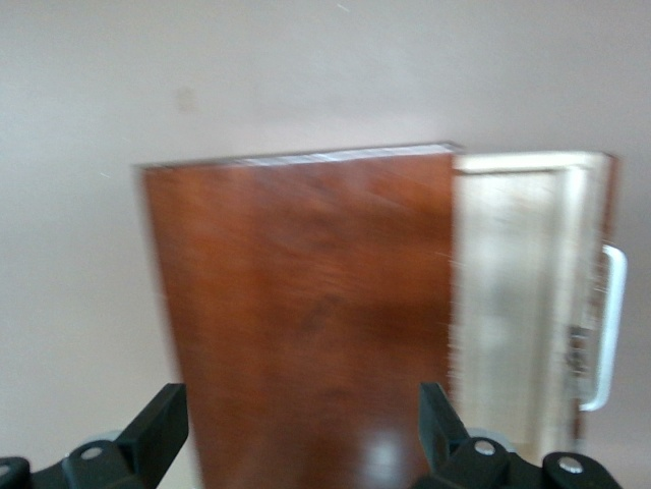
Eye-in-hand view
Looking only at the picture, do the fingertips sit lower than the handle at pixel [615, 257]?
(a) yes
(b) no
a
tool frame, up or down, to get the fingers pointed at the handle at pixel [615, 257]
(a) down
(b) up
b
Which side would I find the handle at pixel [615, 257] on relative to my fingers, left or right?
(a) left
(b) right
b
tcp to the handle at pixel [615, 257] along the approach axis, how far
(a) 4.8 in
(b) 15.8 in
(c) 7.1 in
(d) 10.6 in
c
